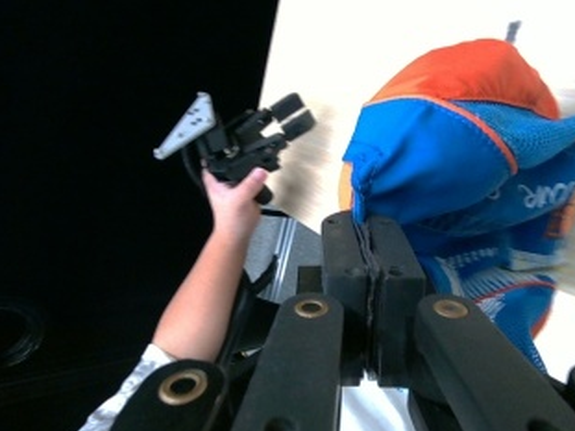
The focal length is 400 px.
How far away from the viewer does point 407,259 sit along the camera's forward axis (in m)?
0.086

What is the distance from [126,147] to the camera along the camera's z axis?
4.030 ft

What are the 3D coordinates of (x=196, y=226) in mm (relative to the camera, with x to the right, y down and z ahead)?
(-316, 40, 1458)

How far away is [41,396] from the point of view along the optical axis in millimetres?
1274

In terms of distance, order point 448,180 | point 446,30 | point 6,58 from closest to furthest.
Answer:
point 448,180, point 446,30, point 6,58

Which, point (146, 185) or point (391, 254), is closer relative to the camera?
point (391, 254)

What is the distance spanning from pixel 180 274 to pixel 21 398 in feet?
1.882

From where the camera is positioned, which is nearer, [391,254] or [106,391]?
[391,254]

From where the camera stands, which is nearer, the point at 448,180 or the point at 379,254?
the point at 379,254

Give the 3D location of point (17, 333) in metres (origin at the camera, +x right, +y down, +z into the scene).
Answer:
(-0.824, 0.364, 1.298)

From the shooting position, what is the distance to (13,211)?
1152 millimetres

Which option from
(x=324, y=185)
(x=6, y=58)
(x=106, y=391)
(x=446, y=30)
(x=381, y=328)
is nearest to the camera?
(x=381, y=328)

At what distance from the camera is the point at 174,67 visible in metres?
1.196

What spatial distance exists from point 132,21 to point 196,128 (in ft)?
2.717

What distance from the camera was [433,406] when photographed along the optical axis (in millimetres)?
69

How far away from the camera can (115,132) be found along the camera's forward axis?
1195 millimetres

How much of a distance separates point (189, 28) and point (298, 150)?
80.0 cm

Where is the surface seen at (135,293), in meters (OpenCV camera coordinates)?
(-0.527, 0.273, 1.457)

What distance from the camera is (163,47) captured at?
1159 mm

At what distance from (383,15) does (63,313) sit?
1347 millimetres

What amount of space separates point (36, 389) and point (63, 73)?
0.918m

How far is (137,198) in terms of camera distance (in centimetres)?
131.5

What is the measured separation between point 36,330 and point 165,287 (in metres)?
0.401
